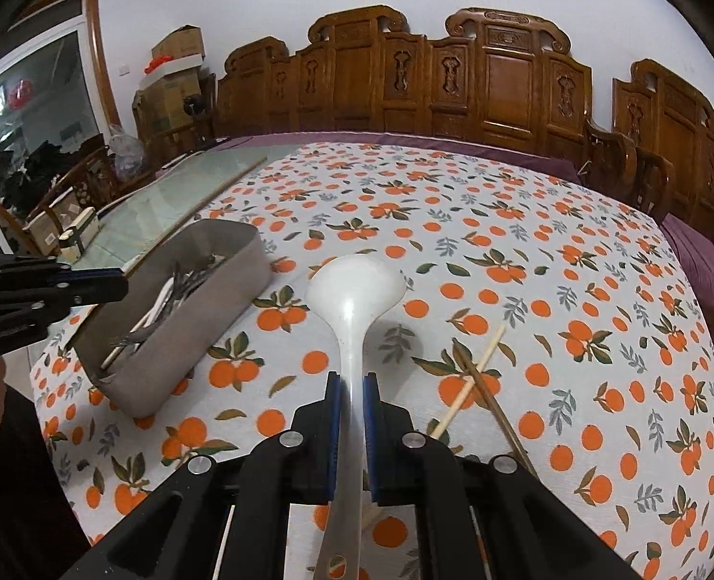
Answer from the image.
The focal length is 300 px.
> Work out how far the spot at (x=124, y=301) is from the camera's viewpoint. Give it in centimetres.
Roughly 24.4 cm.
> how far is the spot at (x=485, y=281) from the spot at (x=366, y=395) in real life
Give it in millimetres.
Roughly 208 mm.
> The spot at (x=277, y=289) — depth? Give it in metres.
Roughly 0.283 m.
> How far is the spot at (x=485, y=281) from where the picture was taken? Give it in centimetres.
Roughly 26.6 cm.
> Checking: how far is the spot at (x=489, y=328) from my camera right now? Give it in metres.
Roughly 0.225 m.
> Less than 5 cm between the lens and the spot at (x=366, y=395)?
Nope.
